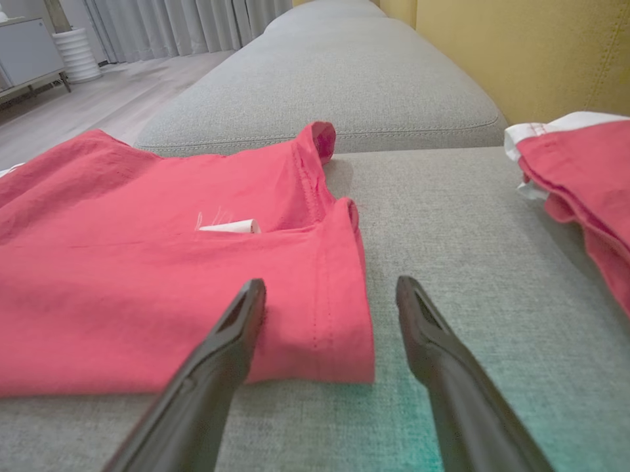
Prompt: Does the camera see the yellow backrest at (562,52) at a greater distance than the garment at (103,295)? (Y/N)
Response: Y

